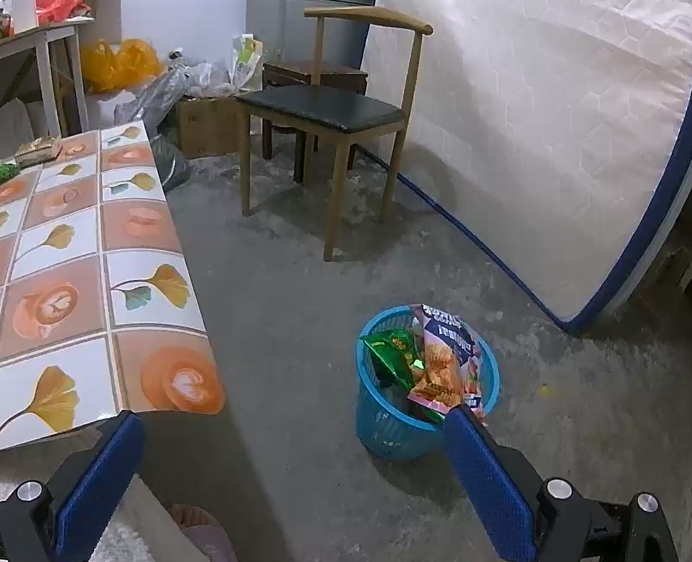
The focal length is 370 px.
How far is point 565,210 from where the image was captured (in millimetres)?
974

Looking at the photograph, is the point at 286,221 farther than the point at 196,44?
No

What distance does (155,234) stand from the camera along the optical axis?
0.322m

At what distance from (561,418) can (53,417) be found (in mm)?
1012

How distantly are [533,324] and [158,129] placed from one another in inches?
66.32

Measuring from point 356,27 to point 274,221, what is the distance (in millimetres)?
1236

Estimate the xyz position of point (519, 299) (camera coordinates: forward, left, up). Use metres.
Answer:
(1.127, -0.573, -0.049)

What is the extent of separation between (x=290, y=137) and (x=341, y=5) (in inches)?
30.86

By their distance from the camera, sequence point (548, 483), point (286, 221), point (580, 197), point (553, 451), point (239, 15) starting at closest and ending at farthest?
1. point (548, 483)
2. point (553, 451)
3. point (580, 197)
4. point (286, 221)
5. point (239, 15)

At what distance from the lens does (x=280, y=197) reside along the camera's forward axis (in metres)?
1.345

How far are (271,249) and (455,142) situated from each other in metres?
0.797

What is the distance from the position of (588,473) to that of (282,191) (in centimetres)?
136.3

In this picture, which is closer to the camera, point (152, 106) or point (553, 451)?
point (553, 451)

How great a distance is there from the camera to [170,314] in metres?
0.256

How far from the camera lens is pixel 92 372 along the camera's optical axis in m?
0.187

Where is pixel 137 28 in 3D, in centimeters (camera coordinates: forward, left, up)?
(156.9, 115.1, 155.1)

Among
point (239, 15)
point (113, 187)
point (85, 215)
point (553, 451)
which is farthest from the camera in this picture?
point (239, 15)

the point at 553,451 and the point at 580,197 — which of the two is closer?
the point at 553,451

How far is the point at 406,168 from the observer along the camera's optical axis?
157.2 cm

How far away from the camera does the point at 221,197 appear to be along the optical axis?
129.8 cm

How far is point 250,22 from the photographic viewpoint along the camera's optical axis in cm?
176.6

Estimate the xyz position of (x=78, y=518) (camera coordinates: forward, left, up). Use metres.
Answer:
(0.053, 0.057, -0.052)

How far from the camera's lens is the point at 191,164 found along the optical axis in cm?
149.6
